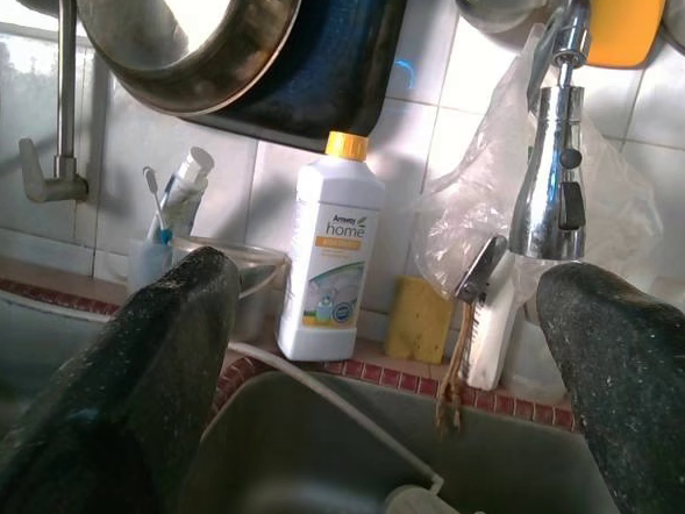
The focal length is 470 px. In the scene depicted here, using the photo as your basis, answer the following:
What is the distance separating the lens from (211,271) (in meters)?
0.090

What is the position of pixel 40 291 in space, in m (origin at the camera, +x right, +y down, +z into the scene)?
(-0.339, 0.038, 0.528)

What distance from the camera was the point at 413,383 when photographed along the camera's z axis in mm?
482

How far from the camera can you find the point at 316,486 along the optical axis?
49.0cm

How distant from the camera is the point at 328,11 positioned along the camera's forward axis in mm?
438

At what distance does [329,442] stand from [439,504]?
0.404ft

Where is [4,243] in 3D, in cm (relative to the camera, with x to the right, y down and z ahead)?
(-43.5, -1.7, 60.4)

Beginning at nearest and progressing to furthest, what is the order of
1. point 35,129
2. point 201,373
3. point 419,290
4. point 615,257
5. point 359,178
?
point 201,373, point 615,257, point 359,178, point 419,290, point 35,129

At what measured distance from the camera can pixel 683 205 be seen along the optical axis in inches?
18.90

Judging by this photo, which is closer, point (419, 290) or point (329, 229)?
point (329, 229)

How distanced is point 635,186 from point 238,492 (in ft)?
1.459

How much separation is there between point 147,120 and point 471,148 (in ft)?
1.226

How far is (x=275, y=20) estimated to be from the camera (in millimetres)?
428

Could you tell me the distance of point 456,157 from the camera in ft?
1.649

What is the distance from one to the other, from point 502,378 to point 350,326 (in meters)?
0.169

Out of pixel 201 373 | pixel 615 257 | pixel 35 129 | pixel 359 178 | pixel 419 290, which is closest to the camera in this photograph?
pixel 201 373

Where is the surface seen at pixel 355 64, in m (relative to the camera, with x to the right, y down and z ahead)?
(0.013, -0.189, 0.453)

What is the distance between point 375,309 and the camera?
21.54 inches

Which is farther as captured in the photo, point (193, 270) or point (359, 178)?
point (359, 178)

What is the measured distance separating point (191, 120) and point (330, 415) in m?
0.355

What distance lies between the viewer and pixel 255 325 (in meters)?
0.470

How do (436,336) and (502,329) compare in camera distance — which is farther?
(436,336)

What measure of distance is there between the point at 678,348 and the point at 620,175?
0.365 meters
